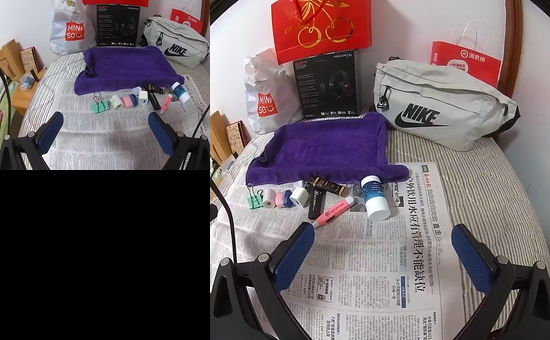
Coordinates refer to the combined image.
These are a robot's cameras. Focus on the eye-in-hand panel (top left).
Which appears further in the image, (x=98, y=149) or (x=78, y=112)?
(x=78, y=112)

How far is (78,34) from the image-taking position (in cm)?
38.6

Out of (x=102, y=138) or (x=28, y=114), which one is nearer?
(x=102, y=138)

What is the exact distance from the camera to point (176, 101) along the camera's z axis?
265 mm

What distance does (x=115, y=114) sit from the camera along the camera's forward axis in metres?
0.251

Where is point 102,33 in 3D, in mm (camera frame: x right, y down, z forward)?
(-12, -263, 463)

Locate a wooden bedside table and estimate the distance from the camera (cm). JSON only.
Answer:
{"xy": [24, 93], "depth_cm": 52.3}

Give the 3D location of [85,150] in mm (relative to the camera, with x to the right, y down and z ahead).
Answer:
(-42, 142, 183)

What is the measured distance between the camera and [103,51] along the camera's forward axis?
0.429 meters

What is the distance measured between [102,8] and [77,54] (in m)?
0.261

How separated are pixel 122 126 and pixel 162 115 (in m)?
0.118

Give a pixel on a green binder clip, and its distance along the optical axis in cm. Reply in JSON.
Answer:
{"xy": [100, 107], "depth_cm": 25.6}

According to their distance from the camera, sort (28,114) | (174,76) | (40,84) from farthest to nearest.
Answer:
(40,84)
(174,76)
(28,114)

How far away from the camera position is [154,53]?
42.2 cm

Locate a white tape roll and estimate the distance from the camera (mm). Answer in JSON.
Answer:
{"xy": [117, 104], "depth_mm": 246}

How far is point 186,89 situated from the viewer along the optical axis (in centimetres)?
29.5

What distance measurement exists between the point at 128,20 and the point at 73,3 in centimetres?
26.9

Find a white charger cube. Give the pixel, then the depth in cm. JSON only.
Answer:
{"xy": [143, 98], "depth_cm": 25.5}

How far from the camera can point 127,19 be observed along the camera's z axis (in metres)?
0.403

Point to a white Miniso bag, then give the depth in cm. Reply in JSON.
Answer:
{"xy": [71, 27], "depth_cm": 36.8}

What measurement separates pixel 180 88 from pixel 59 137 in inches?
14.77

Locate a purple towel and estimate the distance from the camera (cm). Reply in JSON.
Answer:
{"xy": [124, 66], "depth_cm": 38.2}

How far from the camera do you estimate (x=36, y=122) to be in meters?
0.228
